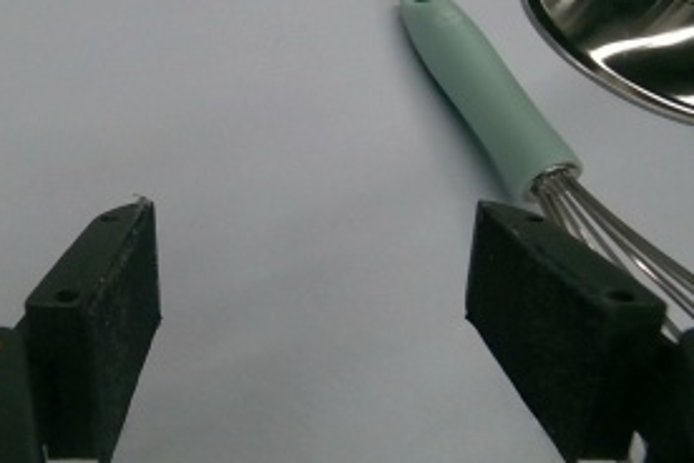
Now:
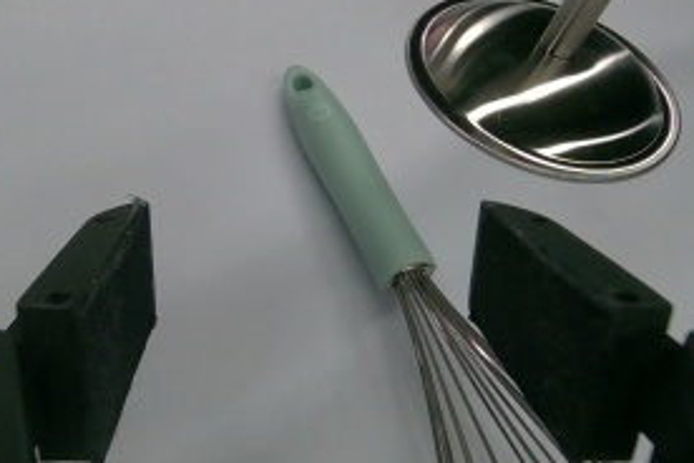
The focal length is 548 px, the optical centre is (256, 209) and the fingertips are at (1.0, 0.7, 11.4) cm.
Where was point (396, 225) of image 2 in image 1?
[533, 125]
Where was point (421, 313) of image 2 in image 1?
[574, 212]
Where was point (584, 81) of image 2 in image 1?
out of view
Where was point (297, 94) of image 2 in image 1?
[417, 5]
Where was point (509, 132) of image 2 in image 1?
[636, 72]
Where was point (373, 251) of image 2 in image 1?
[506, 155]
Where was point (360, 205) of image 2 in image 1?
[494, 106]
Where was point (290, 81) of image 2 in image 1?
out of view
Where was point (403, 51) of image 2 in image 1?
out of view
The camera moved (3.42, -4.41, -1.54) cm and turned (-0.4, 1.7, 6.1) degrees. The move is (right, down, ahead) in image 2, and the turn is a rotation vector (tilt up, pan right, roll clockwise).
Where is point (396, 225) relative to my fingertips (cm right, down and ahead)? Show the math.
In image 1: (533, 125)
Lens distortion: small
With the camera's turn undone = (533, 125) rotated by (0.4, -1.7, -6.1) degrees = (503, 95)
Shift in y = 95 - 225 = -130 px
Pixels from centre = 95 - 209 = -114 px
Depth = (focal length · move down - pixels from centre · move ahead) / shift = (548 · (-4.41) - (-114) · (-1.54)) / (-130) = (-2416.68 - 175.56) / (-130) = -2592.24 / (-130) = 19.9 cm
Right of the camera = (x - centre x) · depth / focal length = (396 - 256) · 19.9 / 548 = 5.1 cm
Down from the camera = (y - centre y) · depth / focal length = (225 - 209) · 19.9 / 548 = 0.6 cm
Offset = (right, down, depth) - fingertips = (5.1, 0.6, 19.9) - (1.0, 0.7, 11.4) = (4.1, -0.1, 8.5) cm
Between the fingers? no
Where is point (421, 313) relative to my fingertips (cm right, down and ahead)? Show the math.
In image 1: (574, 212)
Lens distortion: small
With the camera's turn undone = (574, 212) rotated by (0.4, -1.7, -6.1) degrees = (551, 176)
Shift in y = 176 - 313 = -137 px
Pixels from centre = 176 - 209 = -33 px
Depth = (focal length · move down - pixels from centre · move ahead) / shift = (548 · (-4.41) - (-33) · (-1.54)) / (-137) = (-2416.68 - 50.82) / (-137) = -2467.5 / (-137) = 18.0 cm
Right of the camera = (x - centre x) · depth / focal length = (421 - 256) · 18.0 / 548 = 5.4 cm
Down from the camera = (y - centre y) · depth / focal length = (313 - 209) · 18.0 / 548 = 3.4 cm
Offset = (right, down, depth) - fingertips = (5.4, 3.4, 18.0) - (1.0, 0.7, 11.4) = (4.4, 2.7, 6.6) cm
Between the fingers? no
